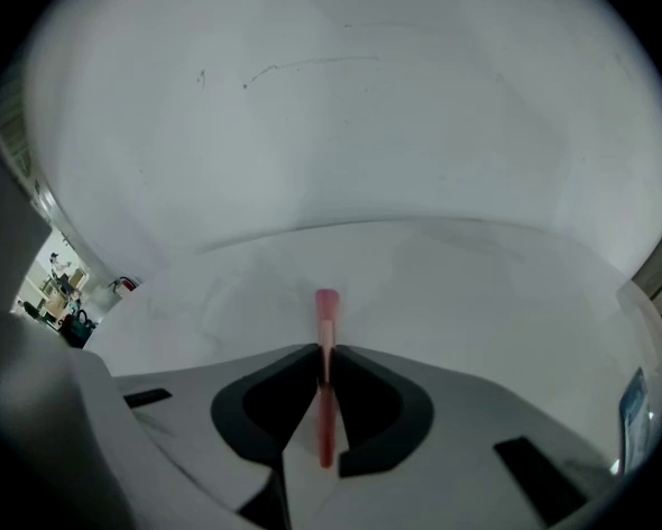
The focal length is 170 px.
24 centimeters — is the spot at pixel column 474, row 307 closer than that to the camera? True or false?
True.
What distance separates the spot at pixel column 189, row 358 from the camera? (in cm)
10.8 centimeters.
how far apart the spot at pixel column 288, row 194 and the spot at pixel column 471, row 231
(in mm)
229 millimeters.
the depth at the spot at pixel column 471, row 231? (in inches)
6.5 inches.
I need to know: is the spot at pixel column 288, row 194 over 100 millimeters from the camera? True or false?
True.
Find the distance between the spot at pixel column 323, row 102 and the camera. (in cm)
12.0 centimeters.
